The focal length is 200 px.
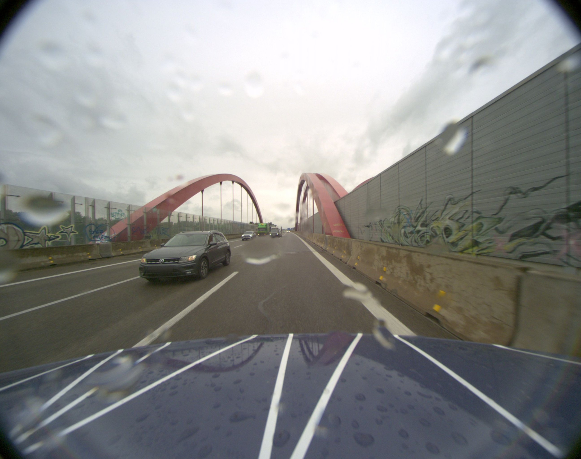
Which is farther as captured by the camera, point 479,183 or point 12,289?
point 12,289

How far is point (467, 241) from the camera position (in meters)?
5.97

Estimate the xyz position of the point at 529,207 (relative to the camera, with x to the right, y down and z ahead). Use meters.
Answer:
(5.13, -0.53, 4.41)

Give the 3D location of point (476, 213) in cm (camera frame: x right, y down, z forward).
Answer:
(512, -50, 565)

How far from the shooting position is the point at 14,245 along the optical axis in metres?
10.2

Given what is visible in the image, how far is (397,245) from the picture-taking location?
10.1m

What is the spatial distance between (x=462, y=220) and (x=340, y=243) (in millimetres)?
4834

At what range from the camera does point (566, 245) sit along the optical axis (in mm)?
3808

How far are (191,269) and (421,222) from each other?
858 cm

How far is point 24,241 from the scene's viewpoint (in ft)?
34.9

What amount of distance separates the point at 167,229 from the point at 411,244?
77.7 feet

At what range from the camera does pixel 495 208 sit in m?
5.11

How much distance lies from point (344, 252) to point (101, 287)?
903 cm

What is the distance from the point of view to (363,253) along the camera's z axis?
21.9 ft

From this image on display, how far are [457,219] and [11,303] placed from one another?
1272cm

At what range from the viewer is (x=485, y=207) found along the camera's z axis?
17.8 ft

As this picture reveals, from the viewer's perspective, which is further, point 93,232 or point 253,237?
point 253,237

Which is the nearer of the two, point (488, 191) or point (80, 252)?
point (488, 191)

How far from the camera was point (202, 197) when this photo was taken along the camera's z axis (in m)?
35.4

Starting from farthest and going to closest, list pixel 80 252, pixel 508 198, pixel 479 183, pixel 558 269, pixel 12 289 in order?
1. pixel 80 252
2. pixel 12 289
3. pixel 479 183
4. pixel 508 198
5. pixel 558 269

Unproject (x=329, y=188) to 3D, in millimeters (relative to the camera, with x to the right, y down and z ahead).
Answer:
(5742, -6517, 30990)

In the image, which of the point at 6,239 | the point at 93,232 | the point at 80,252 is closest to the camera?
the point at 6,239

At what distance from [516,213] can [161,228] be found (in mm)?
25667
